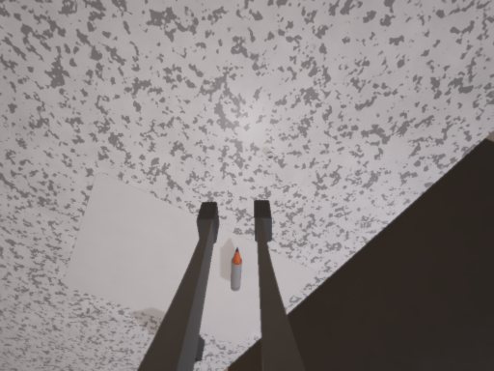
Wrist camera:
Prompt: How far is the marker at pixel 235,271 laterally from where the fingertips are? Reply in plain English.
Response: My estimate is 0.014 m to the left.

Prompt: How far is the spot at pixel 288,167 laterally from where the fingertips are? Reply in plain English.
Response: My estimate is 0.062 m to the right.

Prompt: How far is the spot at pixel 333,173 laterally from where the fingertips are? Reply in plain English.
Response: My estimate is 0.125 m to the right.

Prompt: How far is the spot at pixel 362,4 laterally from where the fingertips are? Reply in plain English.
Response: My estimate is 0.121 m to the right.

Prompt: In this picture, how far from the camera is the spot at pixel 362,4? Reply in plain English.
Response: Somewhere near 0.250 m.

